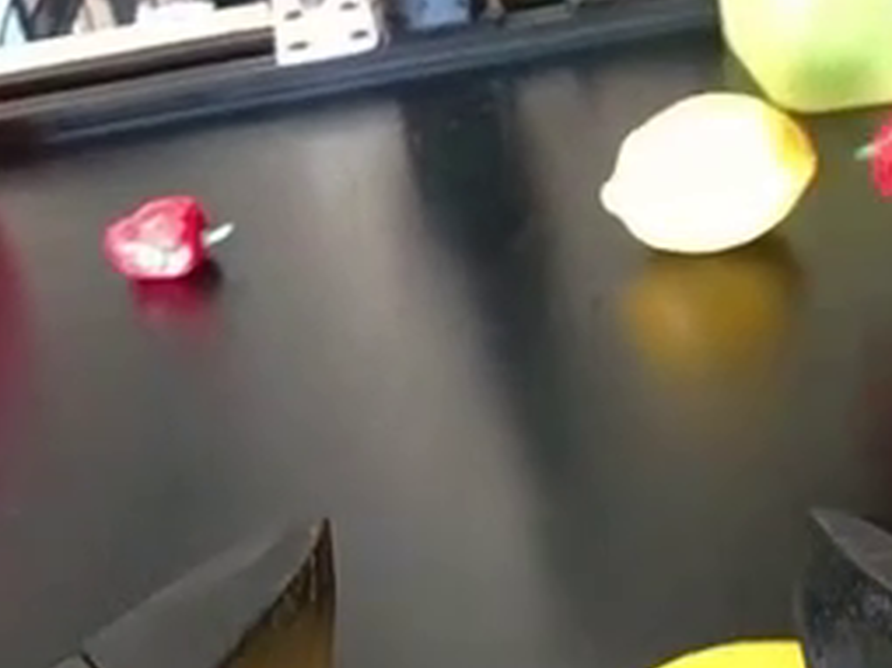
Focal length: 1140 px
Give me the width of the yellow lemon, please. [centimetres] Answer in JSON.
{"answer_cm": 6}
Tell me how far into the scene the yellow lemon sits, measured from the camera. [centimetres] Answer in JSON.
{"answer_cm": 38}
